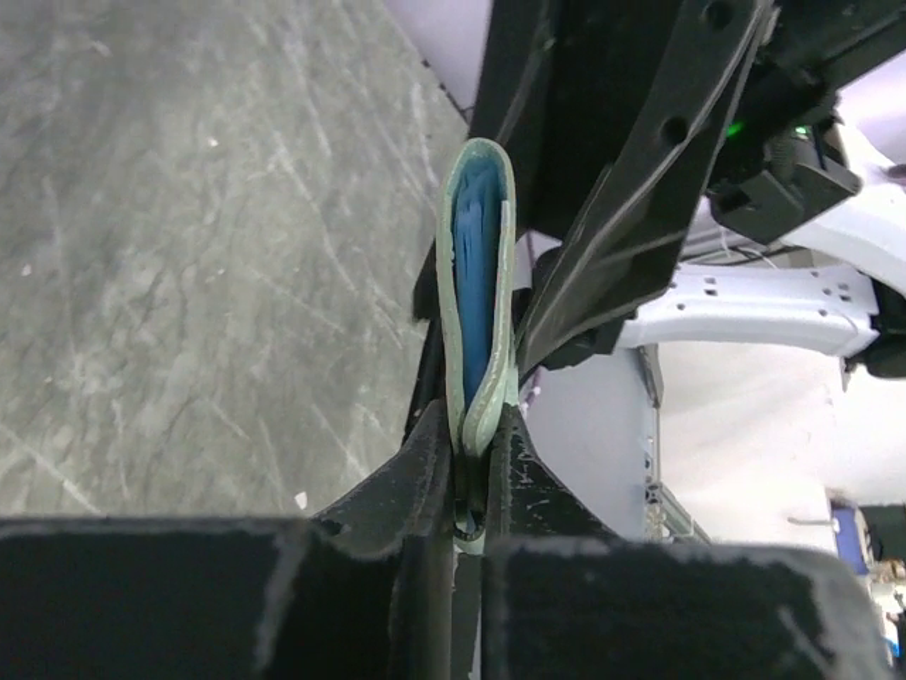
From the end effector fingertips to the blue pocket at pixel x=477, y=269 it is 0.04 meters.
